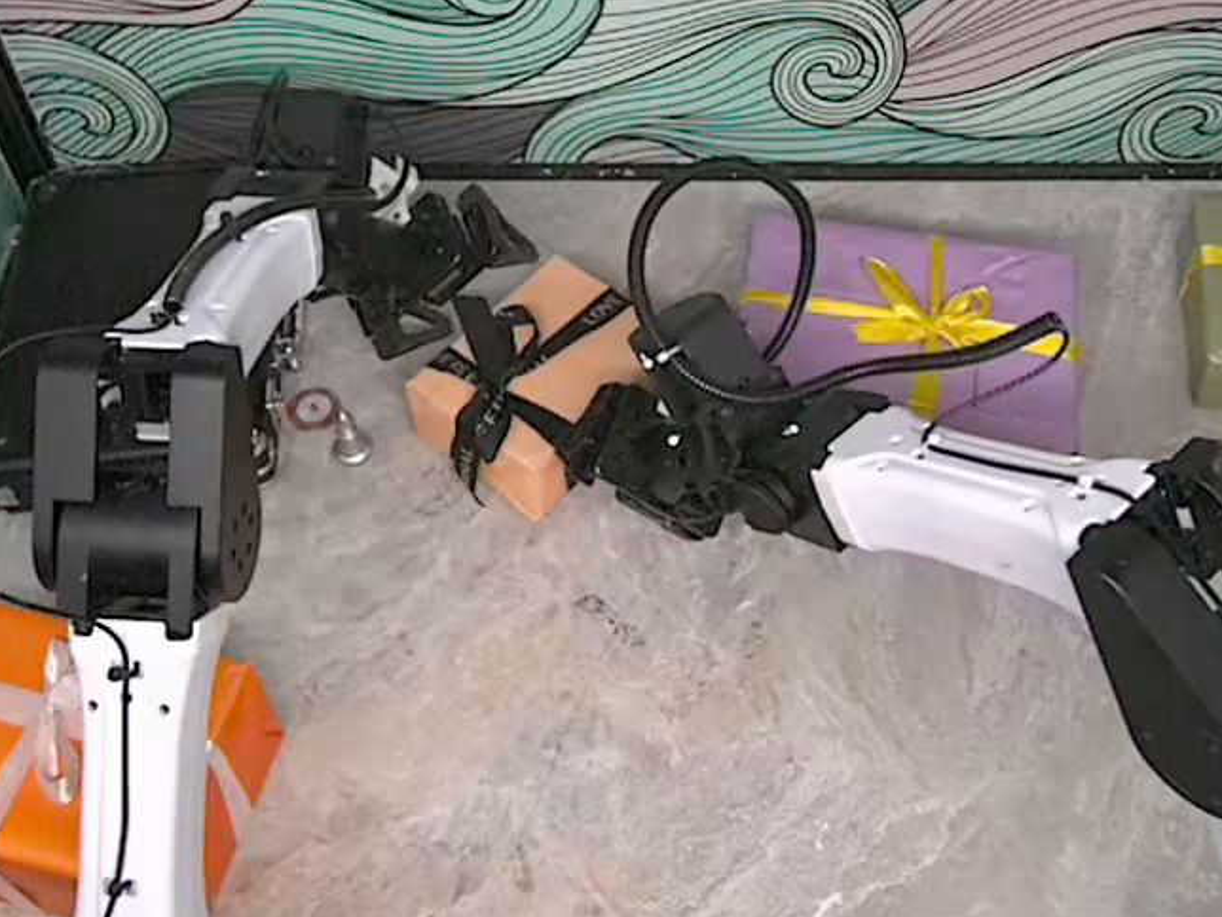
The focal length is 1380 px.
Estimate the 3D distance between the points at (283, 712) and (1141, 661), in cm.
59.4
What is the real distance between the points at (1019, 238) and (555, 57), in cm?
43.3
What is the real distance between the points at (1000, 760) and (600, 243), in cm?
52.8
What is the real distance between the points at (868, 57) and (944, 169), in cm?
14.2
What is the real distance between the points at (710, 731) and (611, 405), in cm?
22.8
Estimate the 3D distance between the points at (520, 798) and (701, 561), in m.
0.21
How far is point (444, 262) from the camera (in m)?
0.97
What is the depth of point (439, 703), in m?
0.92
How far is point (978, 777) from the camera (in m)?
0.89
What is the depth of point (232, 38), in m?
1.16
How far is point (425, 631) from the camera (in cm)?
96.0
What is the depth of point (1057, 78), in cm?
121.1
